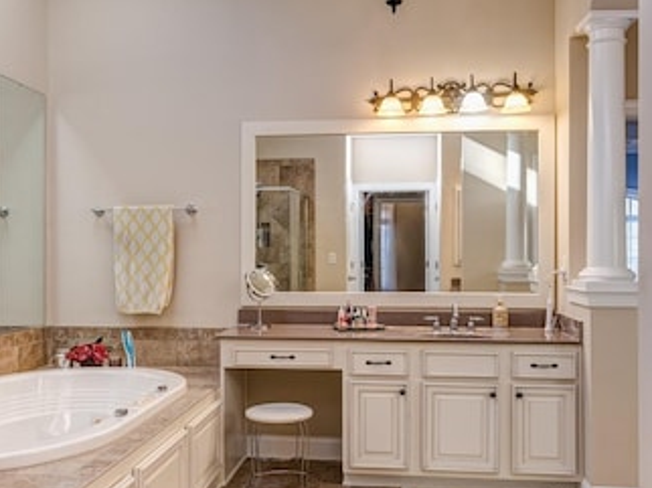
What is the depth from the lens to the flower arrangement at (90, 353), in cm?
380.9
